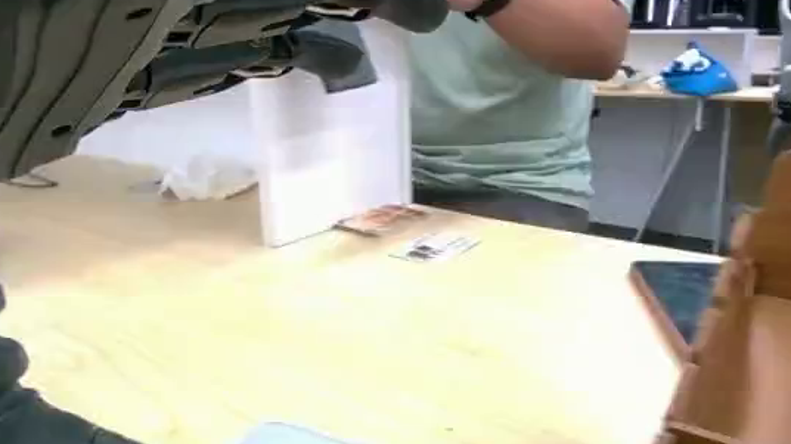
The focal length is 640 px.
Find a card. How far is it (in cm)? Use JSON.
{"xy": [441, 245], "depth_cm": 57.6}
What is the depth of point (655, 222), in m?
2.795
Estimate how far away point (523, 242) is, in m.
0.587
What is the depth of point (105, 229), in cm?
62.5
